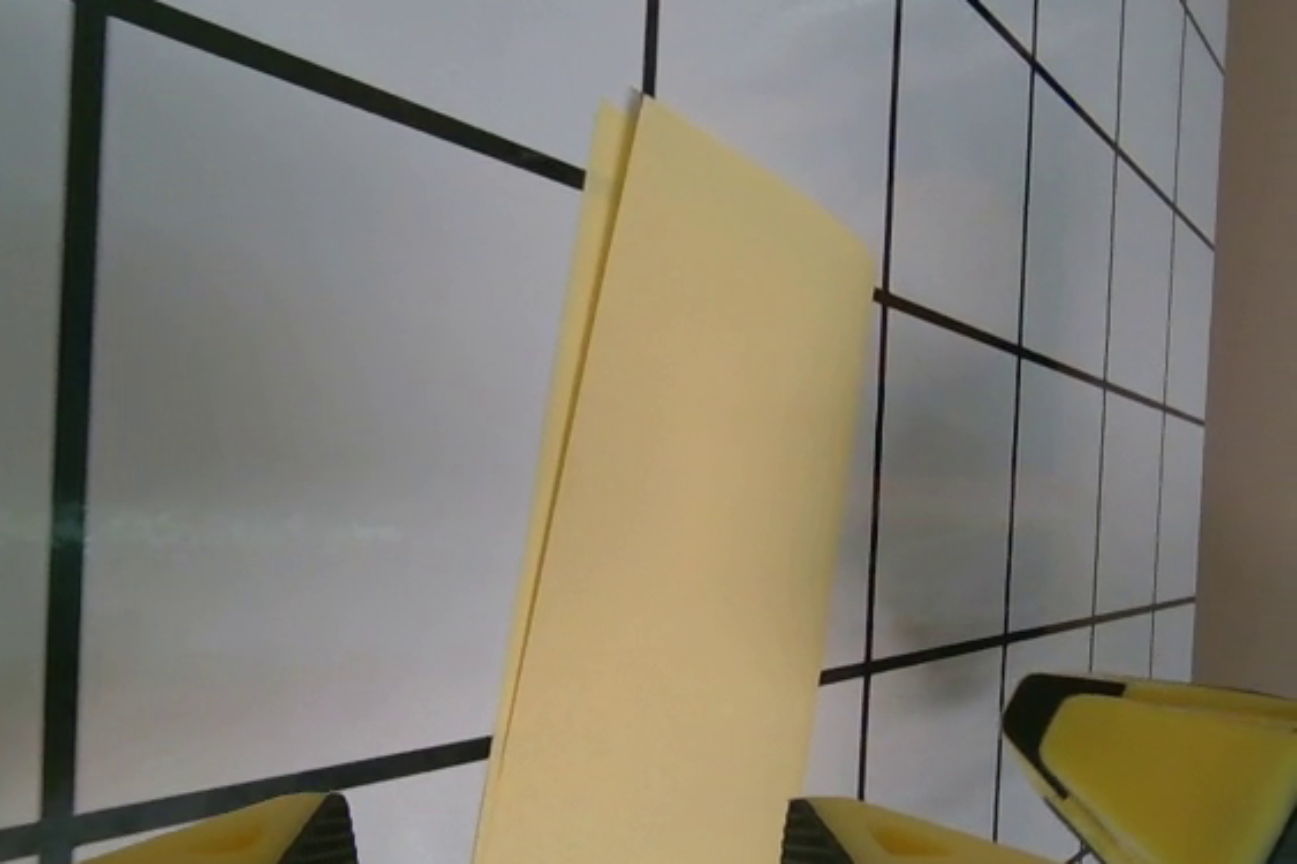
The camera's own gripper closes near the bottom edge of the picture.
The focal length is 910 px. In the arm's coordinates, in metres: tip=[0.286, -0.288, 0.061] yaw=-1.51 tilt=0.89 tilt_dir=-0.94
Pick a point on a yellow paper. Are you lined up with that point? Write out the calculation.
Yellow paper: pixel (655, 724)
Spot straight below the gripper: (308, 738)
Gap right in the picture ≈ 0.076 m
Gap up in the picture ≈ -0.012 m
Picture right, in the arm's axes = (cos(yaw), sin(yaw)) = (cos(-1.51), sin(-1.51)) = (0.061, -0.998)
Picture up, in the arm's axes = (-sin(yaw), cos(yaw)) = (0.998, 0.061)
Move = gap right · picture right + gap up · picture up = 0.076 · (0.061, -0.998) + (-0.012) · (0.998, 0.061) = (-0.007, -0.077) m
New position = tip + move = (0.286, -0.288) + (-0.007, -0.077) = (0.279, -0.365) m
Length of the move = √((-0.007)² + (-0.077)²) = 0.077 m
Lined up (within 0.02 m)? 0.077 ≥ 0.02, so no
